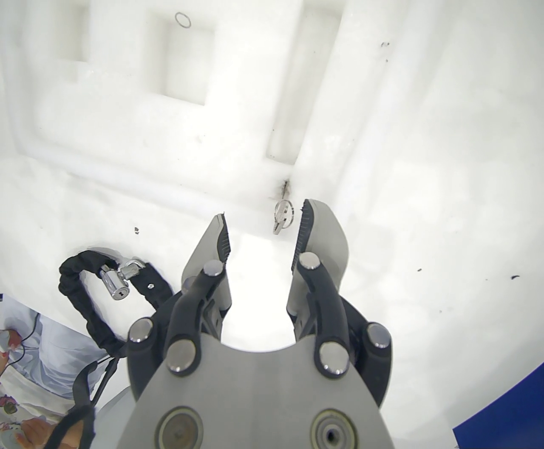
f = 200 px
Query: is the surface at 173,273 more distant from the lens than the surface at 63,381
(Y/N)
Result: N
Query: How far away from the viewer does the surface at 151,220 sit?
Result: The depth is 22.8 centimeters.
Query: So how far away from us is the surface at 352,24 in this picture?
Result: Close to 10.8 centimeters.
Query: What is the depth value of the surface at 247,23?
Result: Close to 11.8 centimeters.
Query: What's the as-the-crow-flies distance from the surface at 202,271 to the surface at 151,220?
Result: It's about 17.4 centimeters.
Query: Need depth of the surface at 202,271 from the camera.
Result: Depth: 8.8 centimeters.
